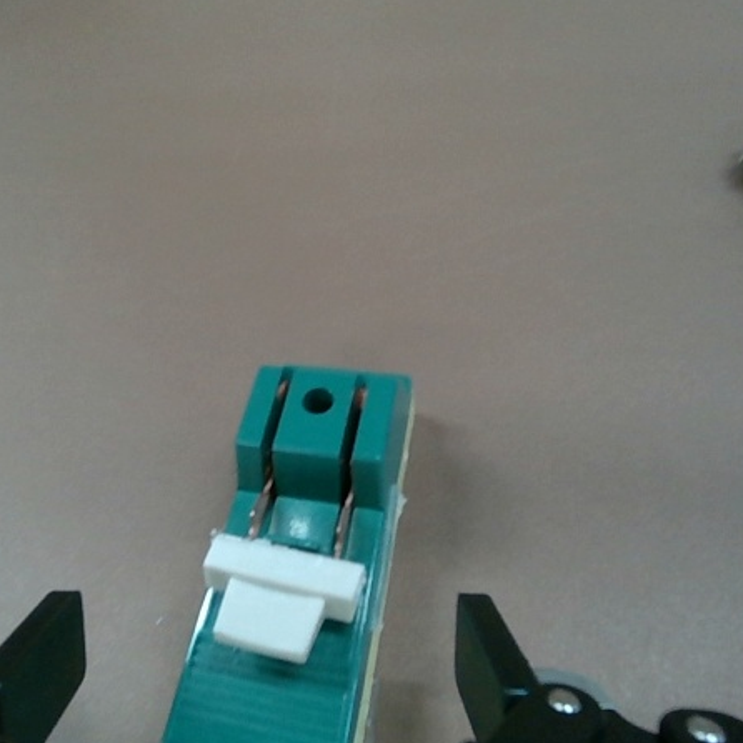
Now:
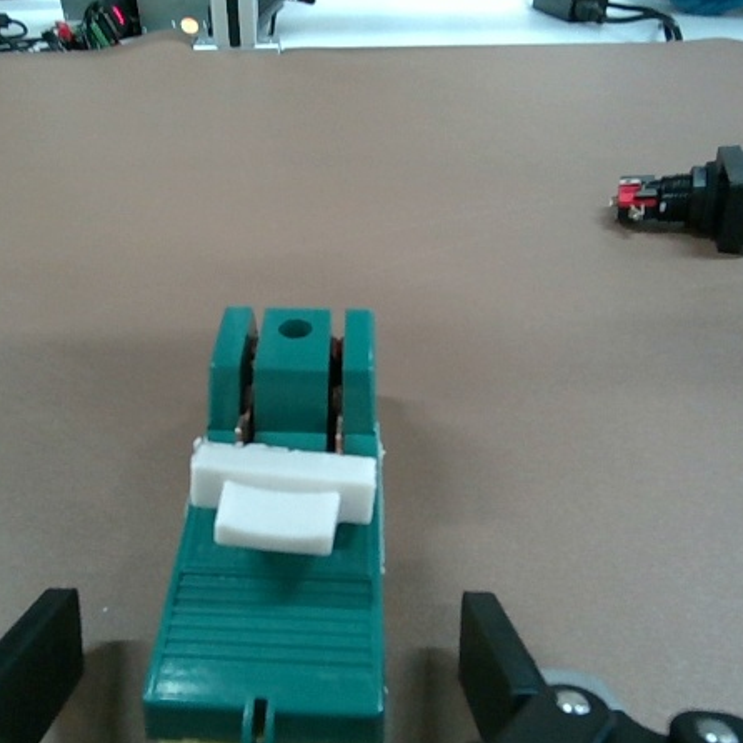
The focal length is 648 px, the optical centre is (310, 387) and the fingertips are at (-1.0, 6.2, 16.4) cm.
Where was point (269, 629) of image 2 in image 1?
[259, 703]
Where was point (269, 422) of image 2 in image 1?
[289, 486]
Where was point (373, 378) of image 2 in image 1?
[382, 465]
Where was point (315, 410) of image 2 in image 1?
[332, 480]
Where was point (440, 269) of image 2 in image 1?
[518, 249]
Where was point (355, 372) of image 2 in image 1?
[363, 461]
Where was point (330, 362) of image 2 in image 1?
[346, 440]
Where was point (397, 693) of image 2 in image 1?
[385, 717]
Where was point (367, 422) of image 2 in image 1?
[375, 500]
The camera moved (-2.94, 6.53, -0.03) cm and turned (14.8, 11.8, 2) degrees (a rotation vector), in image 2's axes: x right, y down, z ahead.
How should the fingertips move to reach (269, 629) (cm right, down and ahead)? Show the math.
In image 1: (259, 703)
Lens distortion: small
Corrected for the turn = (259, 703) rotated by (-14.8, -11.8, -2) degrees = (113, 972)
Parallax in y = 972 − 629 = 343 px
Pixels from centre = 972 − 387 = 585 px
Depth = (focal length × move down − pixels from centre × move ahead) ÷ parallax = (648 × 6.53 − 585 × (-0.03)) ÷ 343 = (4231.44 − (-17.55)) ÷ 343 = 4248.99 ÷ 343 = 12.4 cm
Right of the camera = (x − centre x) × depth ÷ focal length = (269 − 310) × 12.4 ÷ 648 = -0.8 cm
Down from the camera = (y − centre y) × depth ÷ focal length = (629 − 387) × 12.4 ÷ 648 = 4.6 cm
From the fingertips = (right, down, depth) − fingertips = (-0.8, 4.6, 12.4) − (-1.0, 6.2, 16.4) = (0.2, -1.6, -4.0) cm
Between the fingers? no
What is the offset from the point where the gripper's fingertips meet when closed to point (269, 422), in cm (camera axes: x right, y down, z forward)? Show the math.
In image 1: (289, 486)
Lens distortion: small
Corrected for the turn = (289, 486) rotated by (-14.8, -11.8, -2) degrees = (152, 678)
Parallax in y = 678 − 422 = 256 px
Pixels from centre = 678 − 387 = 291 px
Depth = (focal length × move down − pixels from centre × move ahead) ÷ parallax = (648 × 6.53 − 291 × (-0.03)) ÷ 256 = (4231.44 − (-8.73)) ÷ 256 = 4240.17 ÷ 256 = 16.6 cm
Right of the camera = (x − centre x) × depth ÷ focal length = (269 − 310) × 16.6 ÷ 648 = -1.1 cm
Down from the camera = (y − centre y) × depth ÷ focal length = (422 − 387) × 16.6 ÷ 648 = 0.9 cm
From the fingertips = (right, down, depth) − fingertips = (-1.1, 0.9, 16.6) − (-1.0, 6.2, 16.4) = (-0.1, -5.3, 0.2) cm
Between the fingers? no
